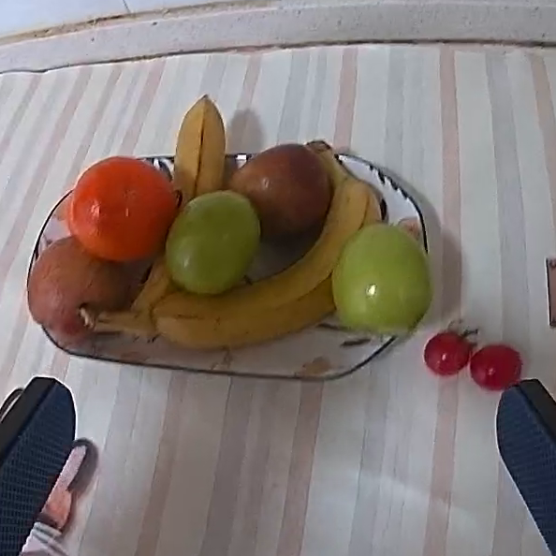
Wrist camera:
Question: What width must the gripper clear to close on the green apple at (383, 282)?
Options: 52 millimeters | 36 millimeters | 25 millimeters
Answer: 52 millimeters

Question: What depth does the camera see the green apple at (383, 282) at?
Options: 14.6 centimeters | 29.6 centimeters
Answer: 29.6 centimeters

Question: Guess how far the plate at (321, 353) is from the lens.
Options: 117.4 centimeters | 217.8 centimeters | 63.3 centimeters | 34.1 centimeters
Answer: 34.1 centimeters

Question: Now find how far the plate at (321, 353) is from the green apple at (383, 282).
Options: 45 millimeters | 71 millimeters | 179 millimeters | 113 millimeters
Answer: 71 millimeters

